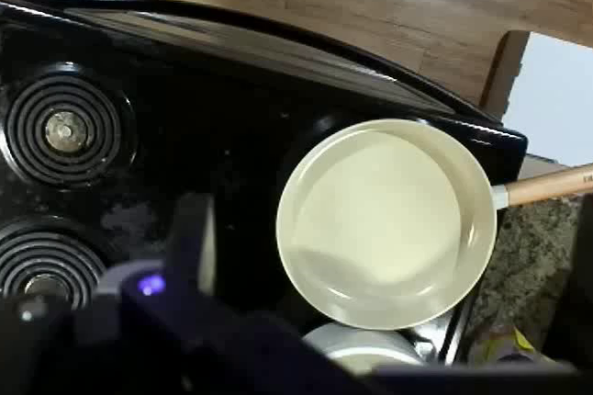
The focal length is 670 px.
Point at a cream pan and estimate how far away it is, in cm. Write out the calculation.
Pixel: (383, 220)
Opposite edges: (370, 121), (484, 268)
Apparent size = √((484 − 370)² + (268 − 121)²) = 186 px
Actual size ≈ 22.9 cm
Distance from the camera = focal length × actual size ÷ apparent size = 670 × 22.9 ÷ 186 = 82.5 cm
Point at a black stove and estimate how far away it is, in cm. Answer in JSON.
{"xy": [195, 100], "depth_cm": 79.0}
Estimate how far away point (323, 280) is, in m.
0.83
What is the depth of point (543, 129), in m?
1.94
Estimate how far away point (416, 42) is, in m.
2.09
